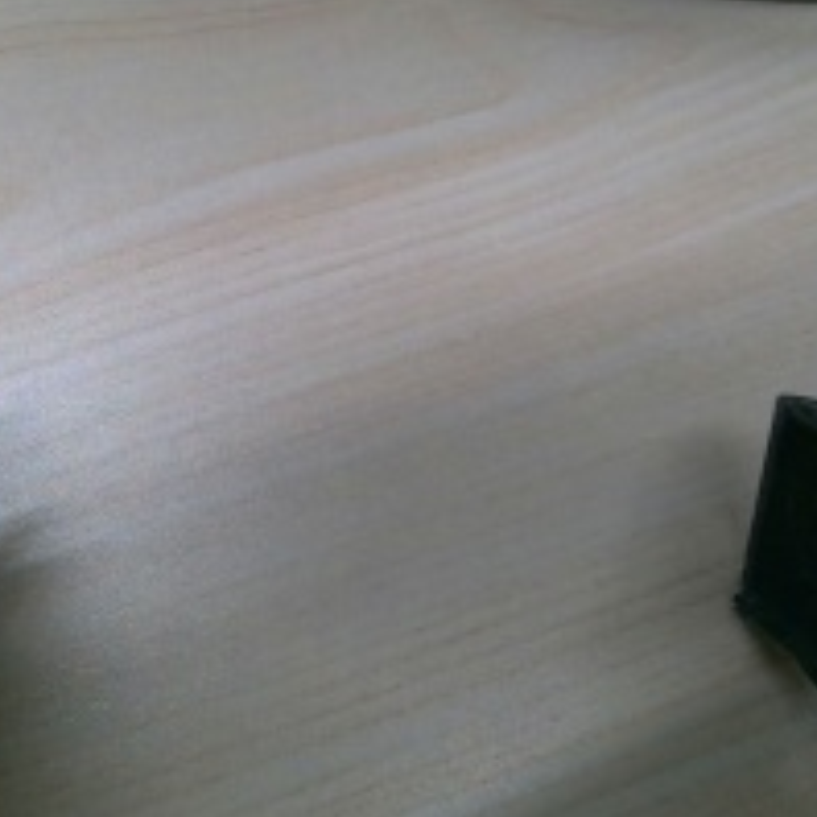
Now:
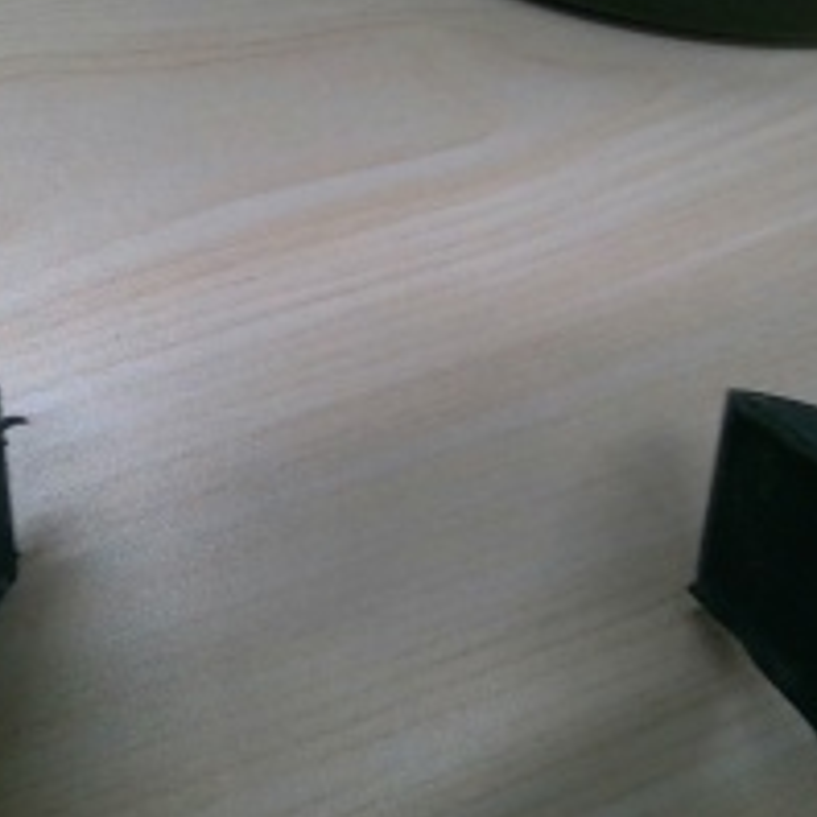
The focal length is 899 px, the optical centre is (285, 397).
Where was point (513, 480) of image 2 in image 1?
[530, 453]
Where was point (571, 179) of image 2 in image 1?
[594, 142]
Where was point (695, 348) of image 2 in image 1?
[723, 316]
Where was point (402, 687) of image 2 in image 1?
[413, 664]
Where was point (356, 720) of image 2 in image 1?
[366, 698]
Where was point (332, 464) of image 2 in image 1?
[342, 437]
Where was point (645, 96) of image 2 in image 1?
[673, 55]
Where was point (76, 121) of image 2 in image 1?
[84, 90]
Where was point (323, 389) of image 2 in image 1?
[335, 361]
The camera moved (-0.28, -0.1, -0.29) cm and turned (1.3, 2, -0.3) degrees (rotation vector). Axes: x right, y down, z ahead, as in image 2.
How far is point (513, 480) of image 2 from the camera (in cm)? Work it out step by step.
In image 1: (530, 453)
Lens distortion: small
Corrected for the turn = (530, 453) rotated by (-1.3, -2, 0.3) degrees = (497, 474)
Shift in x = 497 - 513 = -16 px
Pixels from centre = 497 - 285 = 212 px
Depth = (focal length * move right - pixels from centre * move ahead) / shift = (899 * (-0.28) - 212 * (-0.29)) / (-16) = (-251.72 - (-61.48)) / (-16) = -190.24 / (-16) = 11.9 cm
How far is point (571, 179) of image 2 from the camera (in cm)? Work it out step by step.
In image 1: (594, 142)
Lens distortion: small
Corrected for the turn = (594, 142) rotated by (-1.3, -2, 0.3) degrees = (559, 168)
Shift in x = 559 - 571 = -12 px
Pixels from centre = 559 - 285 = 274 px
Depth = (focal length * move right - pixels from centre * move ahead) / shift = (899 * (-0.28) - 274 * (-0.29)) / (-12) = (-251.72 - (-79.46)) / (-12) = -172.26 / (-12) = 14.4 cm
